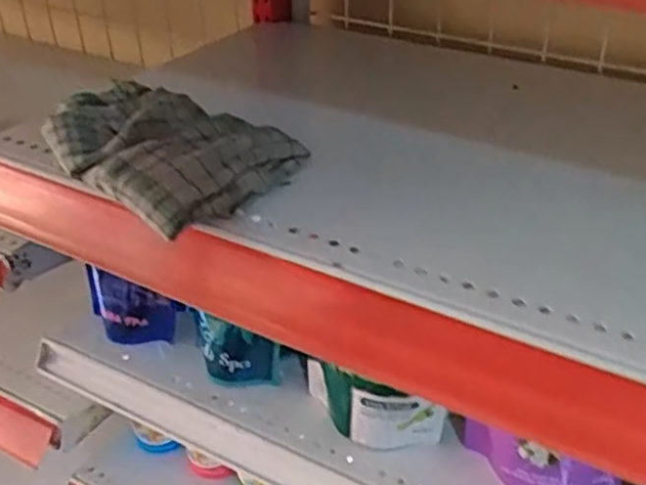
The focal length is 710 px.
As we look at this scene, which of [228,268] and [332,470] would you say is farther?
[332,470]

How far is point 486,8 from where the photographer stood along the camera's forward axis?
0.623 m

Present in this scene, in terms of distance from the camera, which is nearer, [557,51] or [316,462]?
[316,462]

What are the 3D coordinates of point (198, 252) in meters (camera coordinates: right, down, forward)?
(-0.067, 0.006, 0.392)

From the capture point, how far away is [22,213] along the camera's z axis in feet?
1.535

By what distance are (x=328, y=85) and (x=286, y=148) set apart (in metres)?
0.354

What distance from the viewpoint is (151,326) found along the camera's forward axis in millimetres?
568

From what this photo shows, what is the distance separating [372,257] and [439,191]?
0.330ft

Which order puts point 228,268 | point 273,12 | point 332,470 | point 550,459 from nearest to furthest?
point 228,268
point 550,459
point 332,470
point 273,12

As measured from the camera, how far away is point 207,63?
67.6cm

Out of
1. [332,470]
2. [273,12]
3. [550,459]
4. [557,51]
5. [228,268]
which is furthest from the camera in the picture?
[273,12]

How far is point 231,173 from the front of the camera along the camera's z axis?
40.2 cm

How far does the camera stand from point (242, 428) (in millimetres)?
498

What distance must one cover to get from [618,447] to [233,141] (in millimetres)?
257

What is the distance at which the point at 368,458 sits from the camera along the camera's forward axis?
480mm

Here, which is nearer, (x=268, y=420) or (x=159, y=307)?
(x=268, y=420)

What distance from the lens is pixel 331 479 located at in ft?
1.561

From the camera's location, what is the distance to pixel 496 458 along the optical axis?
0.453 metres

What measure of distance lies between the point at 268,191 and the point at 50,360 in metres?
0.284

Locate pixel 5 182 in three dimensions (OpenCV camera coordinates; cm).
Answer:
(-20.4, -3.9, 46.8)

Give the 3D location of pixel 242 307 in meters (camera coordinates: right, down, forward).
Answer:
(-0.045, 0.036, 0.401)

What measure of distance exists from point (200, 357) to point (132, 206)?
189 millimetres

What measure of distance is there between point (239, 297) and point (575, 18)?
37.8 centimetres
